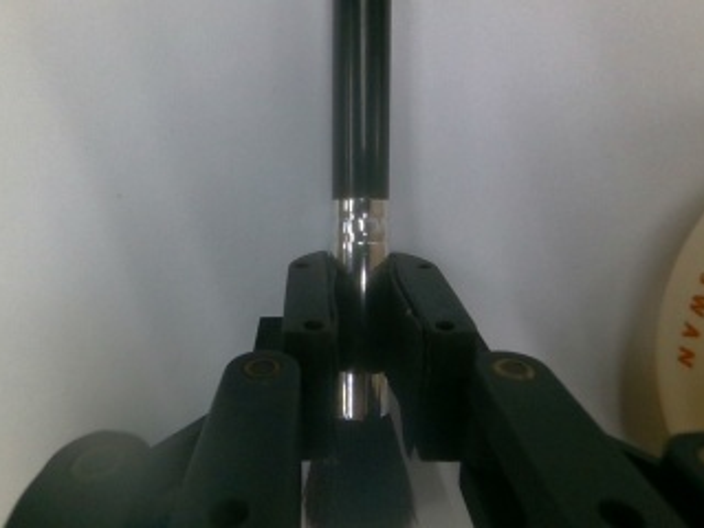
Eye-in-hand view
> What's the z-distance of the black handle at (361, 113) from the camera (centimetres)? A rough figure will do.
Approximately 8 centimeters
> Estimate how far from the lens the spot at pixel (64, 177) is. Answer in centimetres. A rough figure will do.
Approximately 11 centimeters
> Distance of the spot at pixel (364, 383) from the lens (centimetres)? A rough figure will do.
Approximately 9 centimeters
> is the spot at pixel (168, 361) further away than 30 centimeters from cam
Nope
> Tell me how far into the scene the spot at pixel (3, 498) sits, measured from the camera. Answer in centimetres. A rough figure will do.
Approximately 12 centimeters
